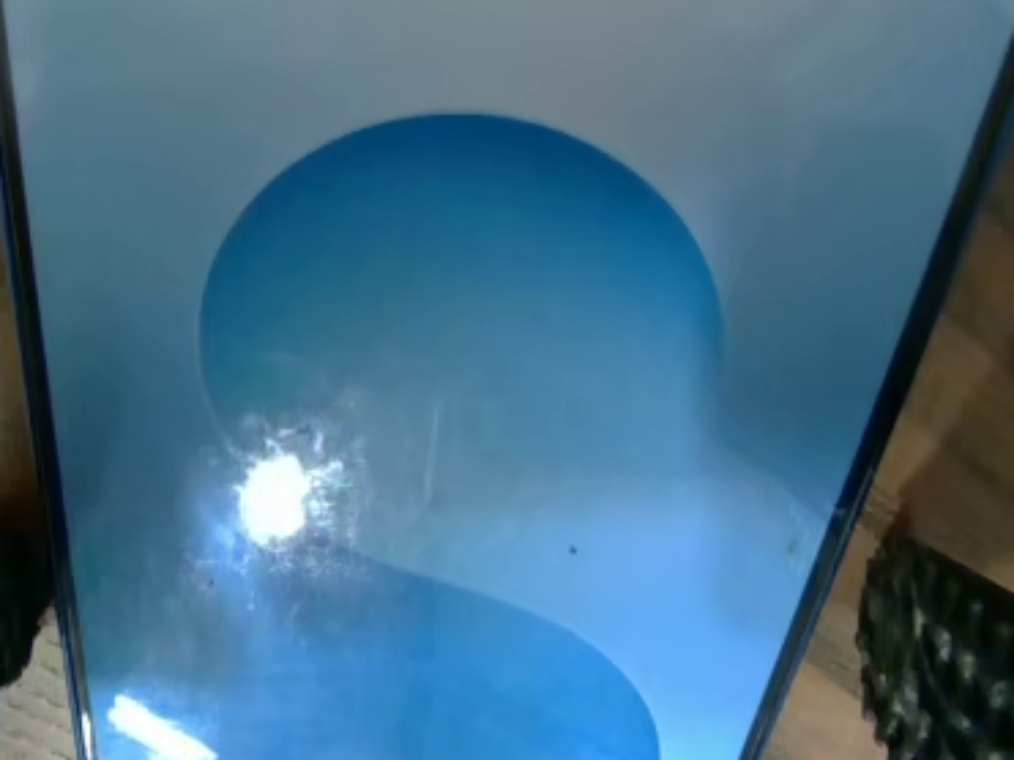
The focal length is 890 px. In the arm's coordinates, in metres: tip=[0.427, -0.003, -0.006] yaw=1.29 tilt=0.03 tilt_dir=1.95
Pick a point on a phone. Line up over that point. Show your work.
Phone: pixel (507, 80)
Spot straight below the gripper: (434, 596)
Error right in the image ≈ 0.005 m
Error up in the image ≈ 0.057 m
Image right, in the arm's axes = (cos(yaw), sin(yaw)) = (cos(1.29), sin(1.29)) = (0.277, 0.961)
Image up, in the arm's axes = (-sin(yaw), cos(yaw)) = (-0.961, 0.277)
Move = error right * image right + error up * image up = 0.005 * (0.277, 0.961) + 0.057 * (-0.961, 0.277) = (-0.053, 0.021) m
Target = tip + move = (0.427, -0.003) + (-0.053, 0.021) = (0.374, 0.018) m
Length of the move = sqrt((-0.053)^2 + 0.021^2) = 0.057 m
Already lined up (within 0.02 m)? 0.057 >= 0.02, so no
